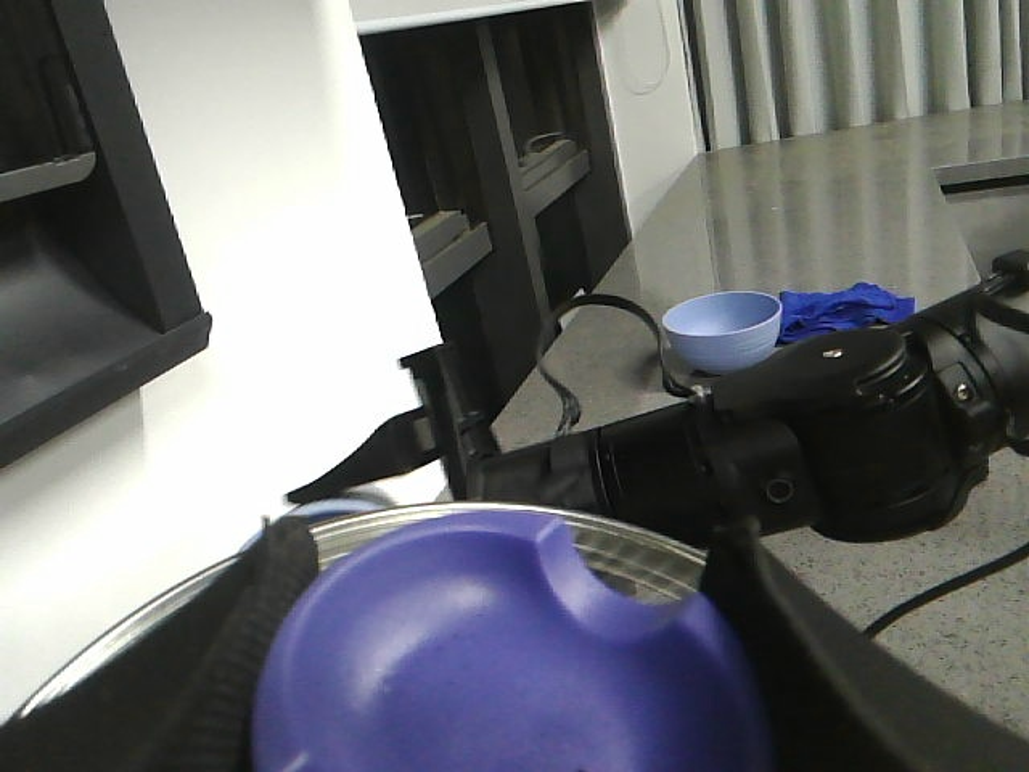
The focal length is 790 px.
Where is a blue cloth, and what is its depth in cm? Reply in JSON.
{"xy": [865, 304], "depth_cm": 102.3}
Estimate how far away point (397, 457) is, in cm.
33.3
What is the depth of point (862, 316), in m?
1.017
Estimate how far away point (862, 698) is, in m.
0.073
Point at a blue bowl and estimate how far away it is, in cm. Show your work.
Pixel: (727, 336)
Edge pixels: (671, 345), (780, 318)
Apparent span = √((780 - 671)² + (345 - 318)²) = 112 px
Real span ≈ 13.0 cm
Distance = focal length × real span / apparent span = 790 × 13.0 / 112 = 91.7 cm
